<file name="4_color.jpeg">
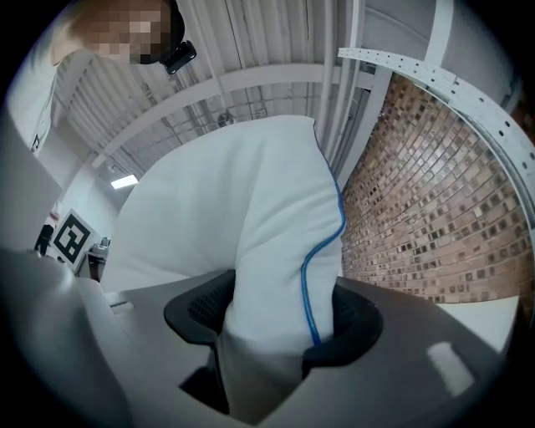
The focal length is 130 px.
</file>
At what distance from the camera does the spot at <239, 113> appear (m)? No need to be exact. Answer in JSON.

{"estimate_m": 1.5}

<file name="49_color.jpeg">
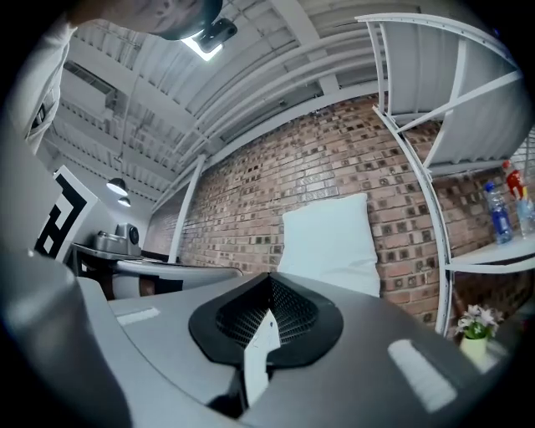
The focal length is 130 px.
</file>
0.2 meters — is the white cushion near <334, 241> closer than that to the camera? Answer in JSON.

{"estimate": false}

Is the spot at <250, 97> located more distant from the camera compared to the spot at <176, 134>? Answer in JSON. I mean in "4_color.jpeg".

{"estimate": false}

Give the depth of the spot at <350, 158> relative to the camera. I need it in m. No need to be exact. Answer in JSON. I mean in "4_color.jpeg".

{"estimate_m": 1.6}

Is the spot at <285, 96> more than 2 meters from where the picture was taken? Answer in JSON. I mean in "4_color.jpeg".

{"estimate": false}

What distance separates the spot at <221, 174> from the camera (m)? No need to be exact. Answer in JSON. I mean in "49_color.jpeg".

{"estimate_m": 1.5}

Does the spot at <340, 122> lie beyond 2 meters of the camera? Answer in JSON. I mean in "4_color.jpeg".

{"estimate": false}

